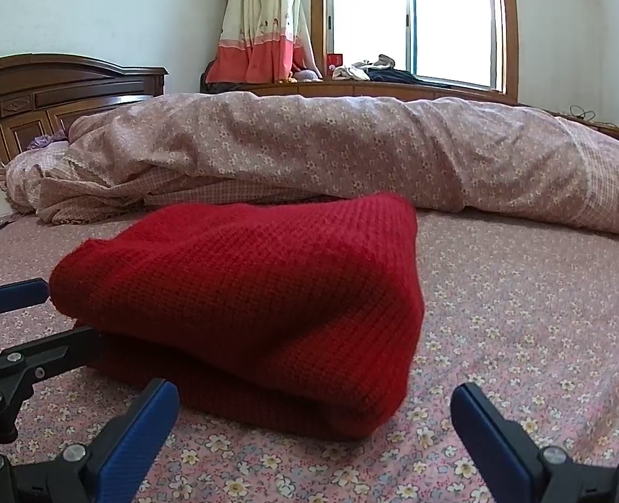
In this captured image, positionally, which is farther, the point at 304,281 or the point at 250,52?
the point at 250,52

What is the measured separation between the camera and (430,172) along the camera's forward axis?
0.421 meters

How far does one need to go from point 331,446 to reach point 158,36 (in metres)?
2.388

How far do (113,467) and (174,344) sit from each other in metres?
0.097

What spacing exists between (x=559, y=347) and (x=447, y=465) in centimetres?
14.8

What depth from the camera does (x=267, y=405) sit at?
0.153m

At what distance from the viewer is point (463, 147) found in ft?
1.357

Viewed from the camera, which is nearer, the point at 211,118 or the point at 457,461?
the point at 457,461

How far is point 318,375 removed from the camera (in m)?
0.131

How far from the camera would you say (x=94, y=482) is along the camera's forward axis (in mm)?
50

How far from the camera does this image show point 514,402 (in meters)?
0.154

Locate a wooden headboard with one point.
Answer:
(4, 110)

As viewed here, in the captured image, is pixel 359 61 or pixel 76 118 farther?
pixel 359 61

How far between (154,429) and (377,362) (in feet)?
0.301

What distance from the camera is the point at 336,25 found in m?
2.248

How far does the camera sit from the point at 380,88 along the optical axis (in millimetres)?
1938

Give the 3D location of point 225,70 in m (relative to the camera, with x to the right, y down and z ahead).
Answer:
(-0.629, -1.385, 2.175)

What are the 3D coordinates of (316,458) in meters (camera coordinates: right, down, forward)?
(0.003, 0.099, 0.137)
